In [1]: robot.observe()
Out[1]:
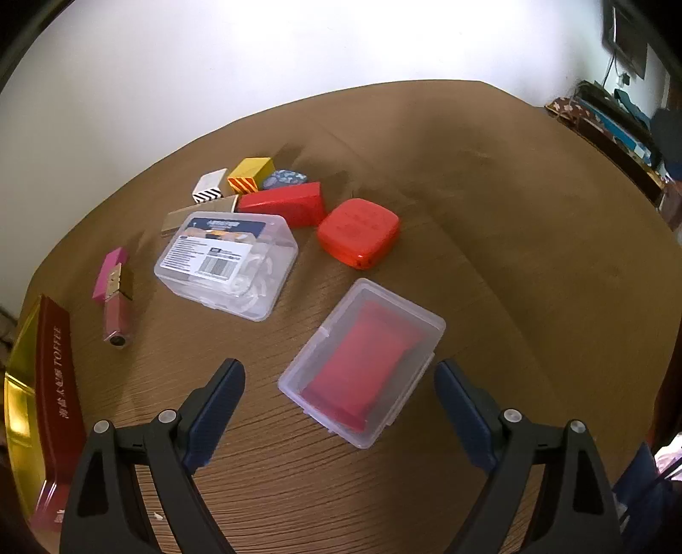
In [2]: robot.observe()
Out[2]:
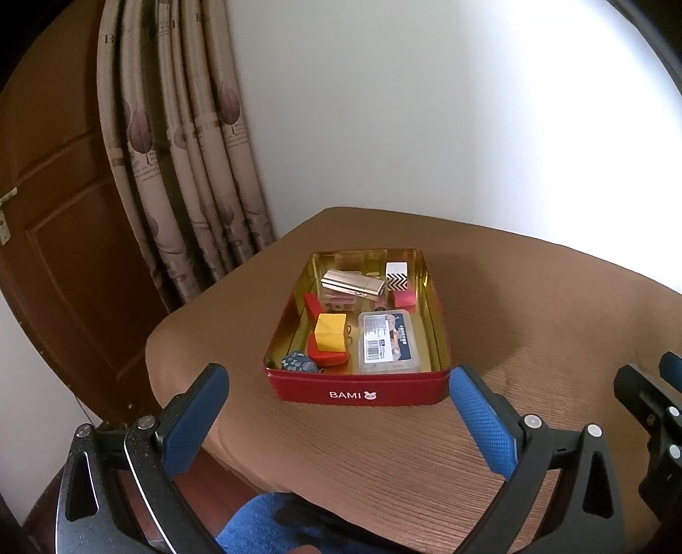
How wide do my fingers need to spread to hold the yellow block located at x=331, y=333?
Approximately 1.3 inches

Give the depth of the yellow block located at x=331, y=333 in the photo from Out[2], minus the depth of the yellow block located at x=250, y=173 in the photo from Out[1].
2.5 inches

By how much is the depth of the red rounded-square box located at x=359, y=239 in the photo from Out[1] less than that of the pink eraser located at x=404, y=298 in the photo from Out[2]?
7.3 inches

